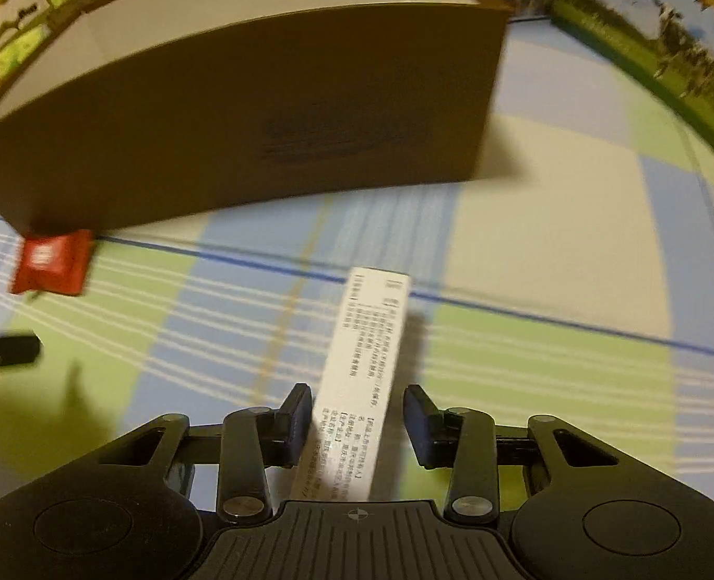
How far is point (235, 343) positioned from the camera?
0.636ft

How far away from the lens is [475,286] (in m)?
0.20

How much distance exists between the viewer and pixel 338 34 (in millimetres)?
144

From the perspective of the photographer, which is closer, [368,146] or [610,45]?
[368,146]

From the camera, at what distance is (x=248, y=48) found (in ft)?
0.47

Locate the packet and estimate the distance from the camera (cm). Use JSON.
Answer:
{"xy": [52, 263], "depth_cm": 20.8}

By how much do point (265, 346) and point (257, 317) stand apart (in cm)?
1.8

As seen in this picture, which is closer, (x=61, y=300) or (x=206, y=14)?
(x=61, y=300)

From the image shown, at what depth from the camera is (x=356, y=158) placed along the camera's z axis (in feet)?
0.70

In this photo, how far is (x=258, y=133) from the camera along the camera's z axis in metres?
0.19

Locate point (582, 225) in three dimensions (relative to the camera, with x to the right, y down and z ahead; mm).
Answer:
(144, -42, 217)

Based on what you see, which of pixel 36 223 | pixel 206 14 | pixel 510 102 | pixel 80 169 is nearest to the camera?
pixel 80 169

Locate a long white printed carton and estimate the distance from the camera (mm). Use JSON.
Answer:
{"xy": [363, 383], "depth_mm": 123}

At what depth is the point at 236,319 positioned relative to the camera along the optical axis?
20.1cm

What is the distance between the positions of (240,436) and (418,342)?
0.399ft

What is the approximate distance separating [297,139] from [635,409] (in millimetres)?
231

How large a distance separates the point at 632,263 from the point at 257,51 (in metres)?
0.24

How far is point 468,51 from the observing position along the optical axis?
0.15 metres

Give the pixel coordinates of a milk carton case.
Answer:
(671, 33)

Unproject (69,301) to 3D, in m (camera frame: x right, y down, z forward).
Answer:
(-0.196, 0.006, 0.214)
